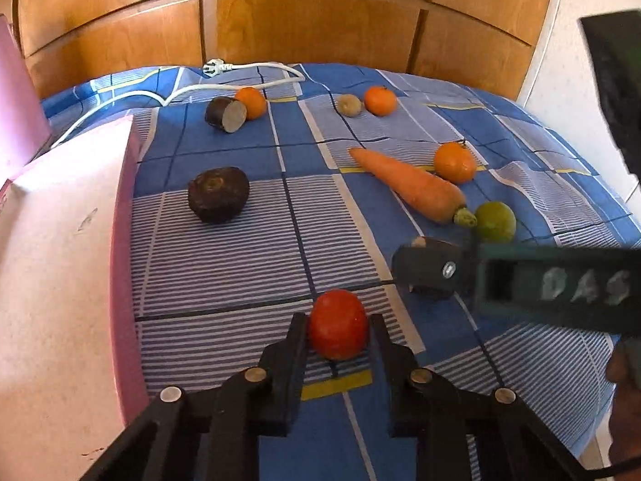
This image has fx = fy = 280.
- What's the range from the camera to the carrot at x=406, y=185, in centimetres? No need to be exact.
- Close to 19 centimetres.
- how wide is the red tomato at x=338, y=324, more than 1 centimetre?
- Yes.
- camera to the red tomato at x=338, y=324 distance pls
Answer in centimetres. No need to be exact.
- Its depth is about 11 centimetres.
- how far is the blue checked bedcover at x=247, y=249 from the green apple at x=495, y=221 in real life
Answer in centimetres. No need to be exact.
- Straight line: 16 centimetres.
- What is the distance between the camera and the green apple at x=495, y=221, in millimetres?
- 164 millimetres or so.
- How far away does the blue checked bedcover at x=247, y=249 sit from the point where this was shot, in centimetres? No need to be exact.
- That's 15 centimetres.
